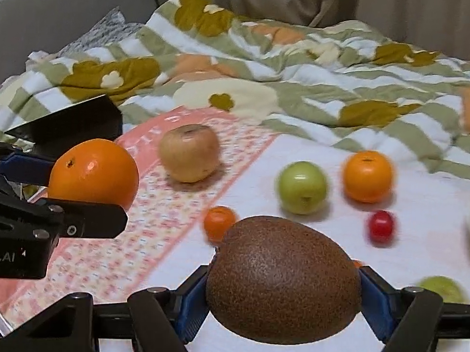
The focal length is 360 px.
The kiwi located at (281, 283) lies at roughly 11 centimetres from the camera.
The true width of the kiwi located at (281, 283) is 5 centimetres.
